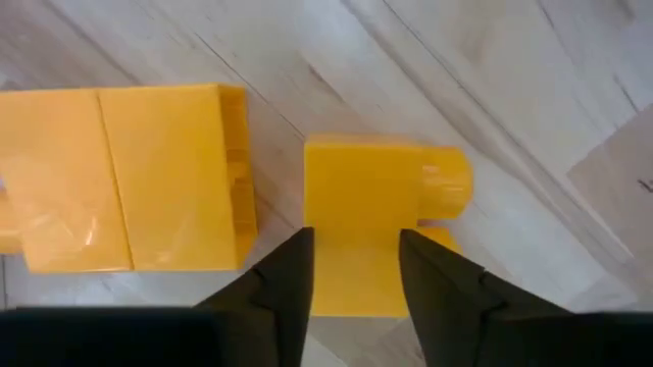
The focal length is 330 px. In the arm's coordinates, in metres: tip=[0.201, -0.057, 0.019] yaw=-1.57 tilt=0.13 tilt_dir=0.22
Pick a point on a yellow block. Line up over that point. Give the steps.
Yellow block: pixel (372, 220)
Where the gripper would land: (358, 238)
Offset right in the image ≈ 0.005 m
Offset up in the image ≈ 0.006 m
Image right, in the arm's axes = (cos(yaw), sin(yaw)) = (cos(-1.57), sin(-1.57)) = (0.001, -1.000)
Image up, in the arm's axes = (-sin(yaw), cos(yaw)) = (1.000, 0.001)
Move = offset right × image right + offset up × image up = 0.005 × (0.001, -1.000) + 0.006 × (1.000, 0.001) = (0.006, -0.005) m
Goal = tip + move = (0.201, -0.057) + (0.006, -0.005) = (0.207, -0.062) m
Length of the move = √(0.006² + (-0.005)²) = 0.008 m
Lined up before the move (within 0.02 m)? 0.008 < 0.02, so yes
